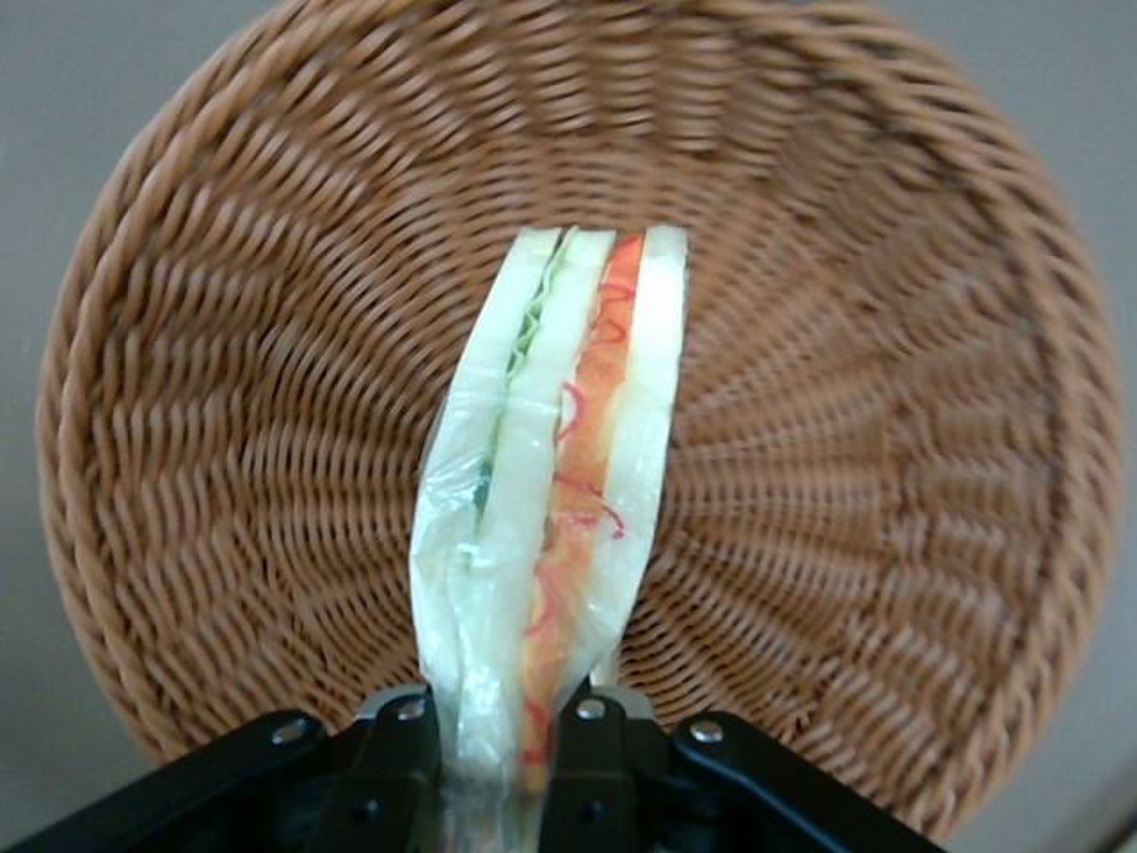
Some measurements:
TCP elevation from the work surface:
8.3 centimeters
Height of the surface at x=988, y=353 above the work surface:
4.2 centimeters
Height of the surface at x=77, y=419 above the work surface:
5.4 centimeters
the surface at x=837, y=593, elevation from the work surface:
1.5 centimeters
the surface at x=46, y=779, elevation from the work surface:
0.0 centimeters
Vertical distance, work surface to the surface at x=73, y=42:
0.0 centimeters
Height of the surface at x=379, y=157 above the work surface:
2.0 centimeters
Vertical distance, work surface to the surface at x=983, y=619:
4.5 centimeters
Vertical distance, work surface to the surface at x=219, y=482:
1.8 centimeters
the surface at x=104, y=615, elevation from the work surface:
5.4 centimeters
